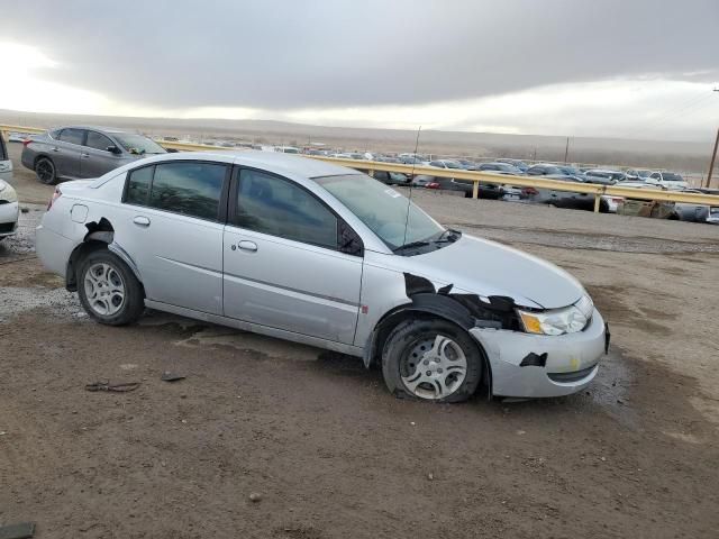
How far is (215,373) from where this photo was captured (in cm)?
464

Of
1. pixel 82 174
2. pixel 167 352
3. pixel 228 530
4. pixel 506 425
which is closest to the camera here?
pixel 228 530

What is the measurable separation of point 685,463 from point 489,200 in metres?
17.2

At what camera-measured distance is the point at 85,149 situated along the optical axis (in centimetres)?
1448

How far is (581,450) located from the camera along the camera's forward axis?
386 centimetres

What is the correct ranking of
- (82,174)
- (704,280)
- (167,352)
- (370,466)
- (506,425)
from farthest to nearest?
(82,174) > (704,280) > (167,352) > (506,425) > (370,466)

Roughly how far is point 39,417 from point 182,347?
1.42 m

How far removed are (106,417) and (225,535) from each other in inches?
56.7

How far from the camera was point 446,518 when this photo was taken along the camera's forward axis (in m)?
3.07

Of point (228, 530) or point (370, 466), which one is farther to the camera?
point (370, 466)

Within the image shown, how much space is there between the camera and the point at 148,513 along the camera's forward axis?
9.64ft

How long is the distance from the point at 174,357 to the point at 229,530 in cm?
228

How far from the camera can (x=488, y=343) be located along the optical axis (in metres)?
4.11

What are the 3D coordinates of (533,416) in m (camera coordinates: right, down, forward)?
(1.19, 1.01, 4.31)

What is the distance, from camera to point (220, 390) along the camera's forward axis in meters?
4.36

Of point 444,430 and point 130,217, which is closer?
point 444,430

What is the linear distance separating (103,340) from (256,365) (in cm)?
137

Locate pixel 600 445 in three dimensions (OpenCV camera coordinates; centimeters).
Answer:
(152, 111, 395)

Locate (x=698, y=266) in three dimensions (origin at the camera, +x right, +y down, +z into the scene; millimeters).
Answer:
(5858, -49, 10844)

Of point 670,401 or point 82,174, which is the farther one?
point 82,174

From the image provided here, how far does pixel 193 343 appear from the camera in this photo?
5.25 m

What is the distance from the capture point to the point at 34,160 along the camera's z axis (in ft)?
50.5

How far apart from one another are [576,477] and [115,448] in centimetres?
260
